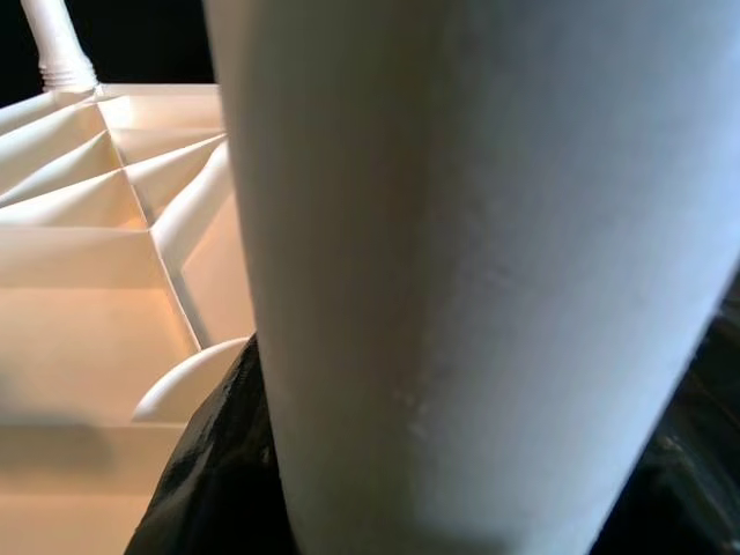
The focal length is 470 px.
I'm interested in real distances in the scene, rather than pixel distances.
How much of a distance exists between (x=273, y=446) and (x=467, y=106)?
0.05 m

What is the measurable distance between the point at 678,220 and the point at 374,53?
3.6 cm

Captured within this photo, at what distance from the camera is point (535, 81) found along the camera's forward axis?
0.136 ft

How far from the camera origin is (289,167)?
0.05 meters

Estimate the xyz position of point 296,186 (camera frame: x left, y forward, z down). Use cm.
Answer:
(0.8, 5.1, -0.9)

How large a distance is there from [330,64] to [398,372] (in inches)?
1.34

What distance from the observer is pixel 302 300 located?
56mm

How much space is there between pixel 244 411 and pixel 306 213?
0.099 feet

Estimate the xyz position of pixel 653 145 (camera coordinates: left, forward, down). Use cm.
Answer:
(-2.7, 4.4, -1.2)

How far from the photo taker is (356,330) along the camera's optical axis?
54 millimetres

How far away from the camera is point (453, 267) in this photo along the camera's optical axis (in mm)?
49

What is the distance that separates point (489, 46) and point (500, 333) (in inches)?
1.14

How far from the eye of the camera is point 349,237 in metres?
0.05

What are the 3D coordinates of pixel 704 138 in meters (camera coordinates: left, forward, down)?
(-0.032, 0.045, -0.013)

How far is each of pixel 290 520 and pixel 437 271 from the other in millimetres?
40

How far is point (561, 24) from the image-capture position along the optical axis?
0.04 metres

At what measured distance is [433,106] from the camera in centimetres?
4.3

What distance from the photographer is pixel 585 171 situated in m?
0.04
